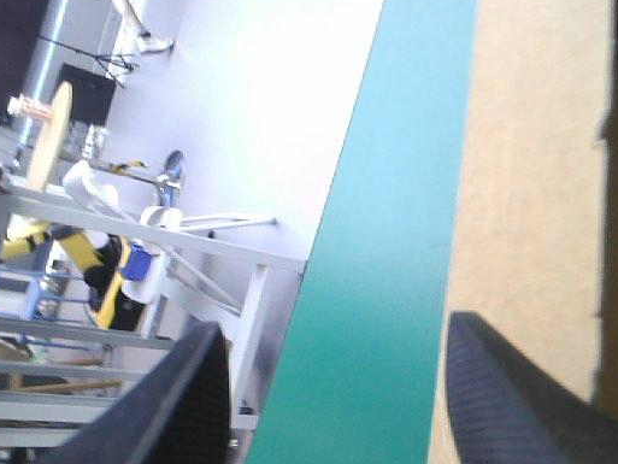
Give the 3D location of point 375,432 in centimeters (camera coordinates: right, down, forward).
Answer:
(6.0, 17.9, 54.3)

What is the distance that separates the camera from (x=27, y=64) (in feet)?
14.211

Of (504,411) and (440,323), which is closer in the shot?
(504,411)

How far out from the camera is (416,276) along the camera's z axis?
539 millimetres

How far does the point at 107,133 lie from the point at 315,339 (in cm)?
454.7

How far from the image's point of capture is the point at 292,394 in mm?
668

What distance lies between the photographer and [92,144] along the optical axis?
4.701m

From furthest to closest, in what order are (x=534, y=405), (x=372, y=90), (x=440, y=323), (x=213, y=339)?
(x=372, y=90) → (x=440, y=323) → (x=213, y=339) → (x=534, y=405)

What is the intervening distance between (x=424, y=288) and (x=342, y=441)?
0.564ft

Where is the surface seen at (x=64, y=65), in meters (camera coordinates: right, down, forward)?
(-1.818, -1.243, 4.483)

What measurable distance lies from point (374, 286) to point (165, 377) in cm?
50.3

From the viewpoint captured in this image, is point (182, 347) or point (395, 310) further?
point (395, 310)

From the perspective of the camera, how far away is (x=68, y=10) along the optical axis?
4.505 m

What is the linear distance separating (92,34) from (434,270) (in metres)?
4.732

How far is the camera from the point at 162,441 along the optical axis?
0.267 feet

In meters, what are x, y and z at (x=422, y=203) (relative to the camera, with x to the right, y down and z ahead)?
(0.106, -0.027, 0.553)

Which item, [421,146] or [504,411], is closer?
[504,411]

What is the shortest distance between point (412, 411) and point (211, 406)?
43.2cm

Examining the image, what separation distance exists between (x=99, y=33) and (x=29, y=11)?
51.2cm

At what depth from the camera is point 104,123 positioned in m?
4.764

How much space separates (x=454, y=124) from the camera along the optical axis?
21.06 inches

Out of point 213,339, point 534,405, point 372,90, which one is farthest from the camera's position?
point 372,90

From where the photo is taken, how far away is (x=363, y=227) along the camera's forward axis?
62.4 cm
